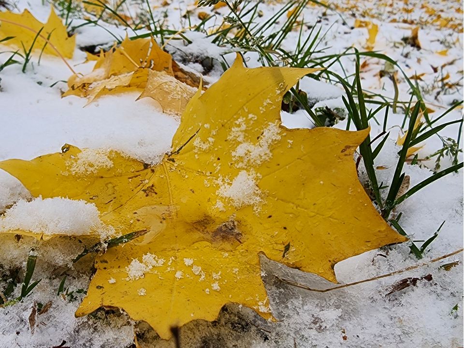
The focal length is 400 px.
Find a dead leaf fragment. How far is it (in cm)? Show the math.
Pixel: (187, 77)
Edge pixels: (172, 66), (206, 89)
Span in the image = sqrt((206 - 172)^2 + (89 - 66)^2) = 41 px
Physical span ≈ 3.5 cm
Distance from the camera = focal length * physical span / span in the image = 400 * 3.5 / 41 = 34.1 cm
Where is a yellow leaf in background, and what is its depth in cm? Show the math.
Pixel: (121, 69)
Edge pixels: (63, 94), (163, 51)
Span in the image = sqrt((163 - 63)^2 + (94 - 51)^2) = 109 px
Physical span ≈ 9.0 cm
Distance from the camera = focal length * physical span / span in the image = 400 * 9.0 / 109 = 33.0 cm
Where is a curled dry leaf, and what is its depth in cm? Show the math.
Pixel: (167, 92)
Edge pixels: (147, 80), (186, 103)
Span in the image = sqrt((186 - 147)^2 + (103 - 80)^2) = 45 px
Physical span ≈ 3.1 cm
Distance from the camera = focal length * physical span / span in the image = 400 * 3.1 / 45 = 27.6 cm
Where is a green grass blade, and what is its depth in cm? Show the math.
Pixel: (400, 163)
Edge pixels: (386, 217), (418, 101)
Span in the image = sqrt((418 - 386)^2 + (217 - 101)^2) = 120 px
Physical span ≈ 6.9 cm
Distance from the camera = focal length * physical span / span in the image = 400 * 6.9 / 120 = 23.0 cm
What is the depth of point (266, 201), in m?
0.204
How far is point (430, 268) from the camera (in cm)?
22.3
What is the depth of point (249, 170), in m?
0.209
